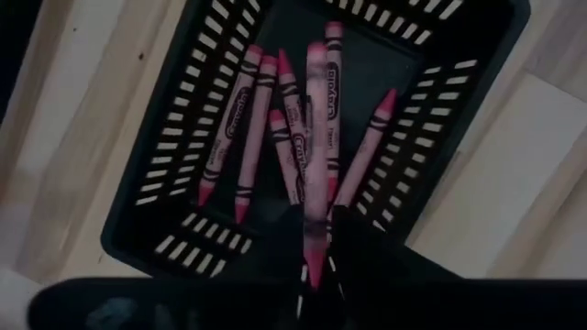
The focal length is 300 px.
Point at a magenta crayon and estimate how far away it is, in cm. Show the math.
Pixel: (245, 79)
Opposite edges: (199, 204), (257, 47)
Span in the image = √((257 − 199)² + (204 − 47)²) = 167 px
Physical span ≈ 9.2 cm
Distance from the camera = focal length × physical span ÷ span in the image = 300 × 9.2 ÷ 167 = 16.5 cm
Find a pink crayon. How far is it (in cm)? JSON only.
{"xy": [280, 134], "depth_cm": 15.9}
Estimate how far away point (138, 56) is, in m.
0.17
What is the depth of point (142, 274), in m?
0.19
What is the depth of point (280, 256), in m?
0.07
